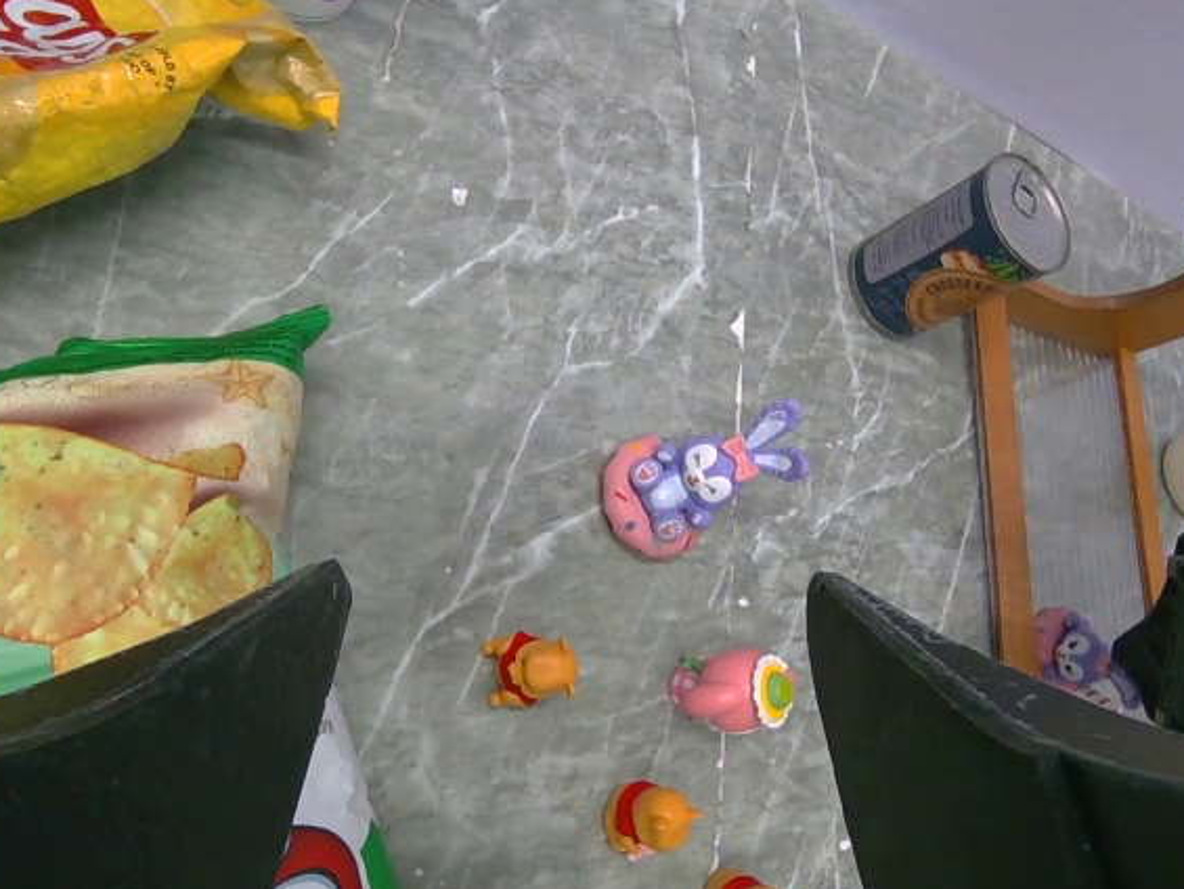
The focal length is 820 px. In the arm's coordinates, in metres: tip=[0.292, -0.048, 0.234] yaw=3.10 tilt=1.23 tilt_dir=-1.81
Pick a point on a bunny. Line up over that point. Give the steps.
Bunny: pixel (684, 483)
Going straight down, the gripper lands at: (325, 665)
Gap right in the picture ≈ 0.152 m
Gap up in the picture ≈ 0.093 m
Picture right, in the arm's axes = (cos(yaw), sin(yaw)) = (cos(3.10), sin(3.10)) = (-0.999, 0.042)
Picture up, in the arm's axes = (-sin(yaw), cos(yaw)) = (-0.042, -0.999)
Move = gap right · picture right + gap up · picture up = 0.152 · (-0.999, 0.042) + 0.093 · (-0.042, -0.999) = (-0.156, -0.087) m
Goal = tip + move = (0.292, -0.048) + (-0.156, -0.087) = (0.136, -0.135) m
Distance to move = √((-0.156)² + (-0.087)²) = 0.179 m
Lined up before moving (within 0.02 m)? 0.179 ≥ 0.02, so no
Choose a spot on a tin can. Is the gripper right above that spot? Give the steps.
Tin can: pixel (992, 235)
Going straight down, the gripper lands at: (325, 665)
Gap right in the picture ≈ 0.307 m
Gap up in the picture ≈ 0.243 m
Picture right, in the arm's axes = (cos(yaw), sin(yaw)) = (cos(3.10), sin(3.10)) = (-0.999, 0.042)
Picture up, in the arm's axes = (-sin(yaw), cos(yaw)) = (-0.042, -0.999)
Move = gap right · picture right + gap up · picture up = 0.307 · (-0.999, 0.042) + 0.243 · (-0.042, -0.999) = (-0.317, -0.230) m
Goal = tip + move = (0.292, -0.048) + (-0.317, -0.230) = (-0.025, -0.278) m
Distance to move = √((-0.317)² + (-0.230)²) = 0.392 m
Lined up (within 0.02 m)? 0.392 ≥ 0.02, so no
